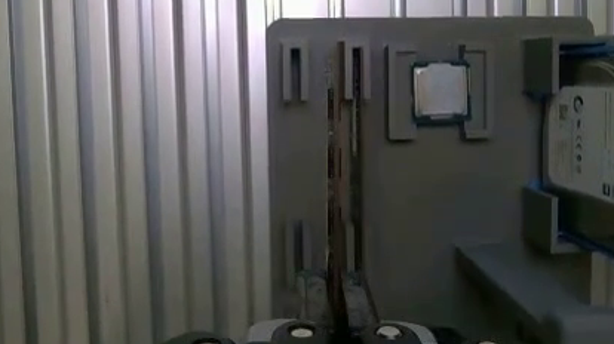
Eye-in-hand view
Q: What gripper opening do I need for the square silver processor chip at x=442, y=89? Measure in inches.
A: approx. 1.3 inches
